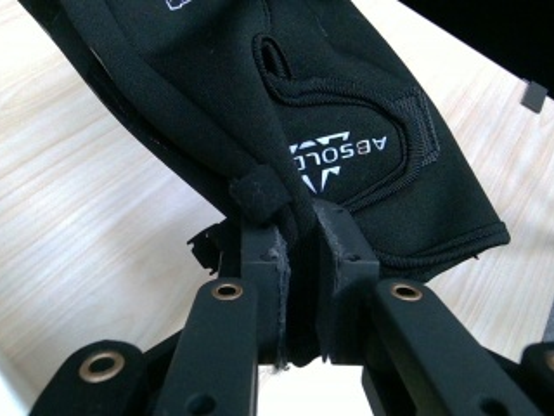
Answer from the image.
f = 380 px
Q: Tell me: the spot at column 334, row 226 or the spot at column 388, row 59, which is nearer the camera?
A: The spot at column 334, row 226
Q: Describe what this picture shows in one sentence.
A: A black robotic gripper pinches a black fabric item that looks like a glove with white lettering, above a light wood-grain surface.
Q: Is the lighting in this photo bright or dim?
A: Bright
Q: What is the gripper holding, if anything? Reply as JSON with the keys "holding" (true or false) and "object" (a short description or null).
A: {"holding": true, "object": "black fabric glove with white lettering"}
Q: In this picture, how far from the camera is the spot at column 2, row 248? A rough figure will do.
A: 23 cm
Q: Quick one: the spot at column 4, row 347 nearer the lens than the fabric seen at column 307, row 238?
A: No
Q: depth from camera for the spot at column 6, row 23
A rough figure will do.
A: 31 cm
